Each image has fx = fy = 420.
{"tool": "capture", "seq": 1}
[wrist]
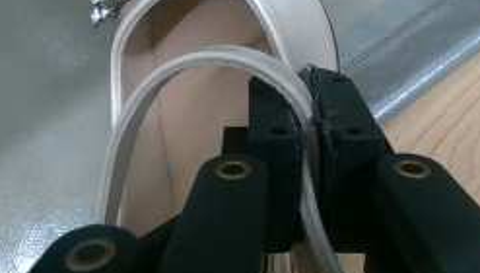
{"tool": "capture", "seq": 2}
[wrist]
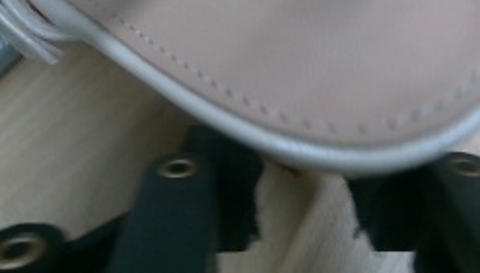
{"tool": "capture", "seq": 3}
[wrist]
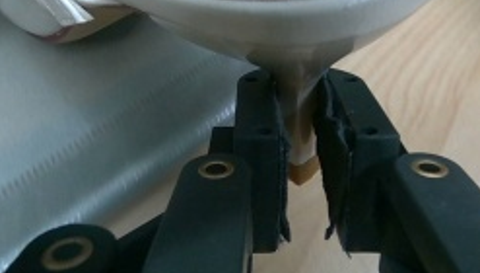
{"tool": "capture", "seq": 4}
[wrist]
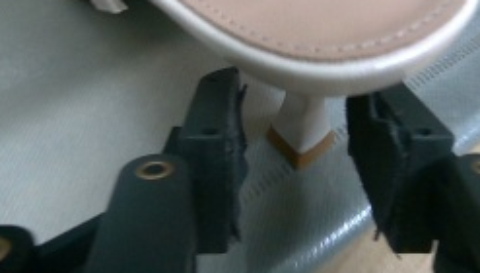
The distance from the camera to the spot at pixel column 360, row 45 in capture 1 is 0.17 m.
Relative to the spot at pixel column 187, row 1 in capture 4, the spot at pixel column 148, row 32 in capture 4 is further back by 0.07 m.
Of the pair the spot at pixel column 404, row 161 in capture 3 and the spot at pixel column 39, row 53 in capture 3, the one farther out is the spot at pixel column 39, row 53 in capture 3.
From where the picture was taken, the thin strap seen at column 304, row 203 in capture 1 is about 0.09 m away.
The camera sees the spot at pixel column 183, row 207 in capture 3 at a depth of 0.07 m.
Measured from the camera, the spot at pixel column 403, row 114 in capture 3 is 0.16 m away.
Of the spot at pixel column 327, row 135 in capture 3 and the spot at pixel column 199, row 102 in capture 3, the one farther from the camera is the spot at pixel column 199, row 102 in capture 3.
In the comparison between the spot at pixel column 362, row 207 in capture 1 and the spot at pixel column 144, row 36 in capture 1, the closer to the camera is the spot at pixel column 362, row 207 in capture 1.
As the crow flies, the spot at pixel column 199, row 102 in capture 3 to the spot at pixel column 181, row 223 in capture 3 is 0.10 m.
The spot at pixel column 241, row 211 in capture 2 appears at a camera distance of 0.08 m.
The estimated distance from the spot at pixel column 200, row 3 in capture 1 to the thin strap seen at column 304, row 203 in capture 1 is 0.11 m.
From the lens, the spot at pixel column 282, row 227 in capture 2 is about 0.12 m away.
